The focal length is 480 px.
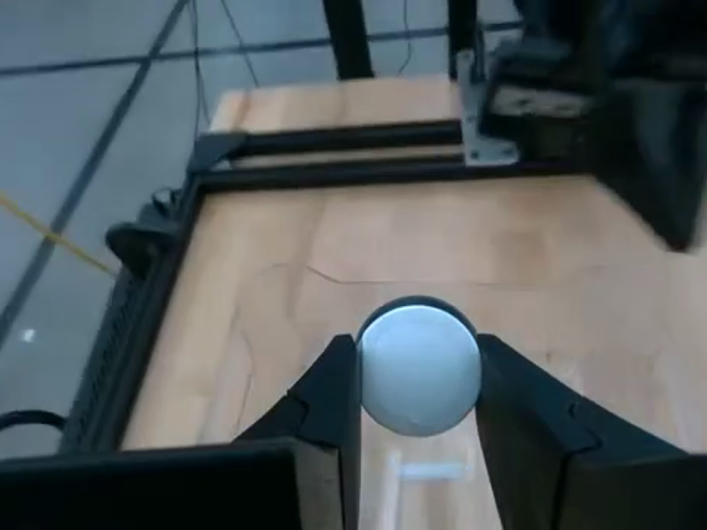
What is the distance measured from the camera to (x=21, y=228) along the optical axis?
1.823 m

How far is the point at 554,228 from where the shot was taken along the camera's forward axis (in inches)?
16.76

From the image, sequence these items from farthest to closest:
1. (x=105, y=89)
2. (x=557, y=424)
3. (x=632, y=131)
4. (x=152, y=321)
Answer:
(x=105, y=89) → (x=152, y=321) → (x=632, y=131) → (x=557, y=424)

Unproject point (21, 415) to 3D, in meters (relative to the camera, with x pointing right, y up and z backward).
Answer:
(-0.827, -0.377, -1.213)

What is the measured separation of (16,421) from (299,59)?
1732 millimetres

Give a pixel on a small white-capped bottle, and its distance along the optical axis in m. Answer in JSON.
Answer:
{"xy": [417, 365], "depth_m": 0.094}

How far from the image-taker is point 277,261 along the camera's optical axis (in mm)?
459

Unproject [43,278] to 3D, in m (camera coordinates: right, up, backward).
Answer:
(-1.051, -0.048, -1.658)

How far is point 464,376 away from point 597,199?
1.339 ft

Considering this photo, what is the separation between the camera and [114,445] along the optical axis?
0.375 metres

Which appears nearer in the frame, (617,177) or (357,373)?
(357,373)

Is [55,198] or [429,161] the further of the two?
[55,198]

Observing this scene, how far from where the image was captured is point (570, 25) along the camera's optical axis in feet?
0.707

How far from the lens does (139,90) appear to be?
2.232 meters

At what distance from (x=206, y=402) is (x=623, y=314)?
1.122ft

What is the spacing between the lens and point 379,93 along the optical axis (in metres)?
0.566

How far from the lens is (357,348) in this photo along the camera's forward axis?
0.097 m

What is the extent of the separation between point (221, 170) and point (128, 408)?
0.258 meters
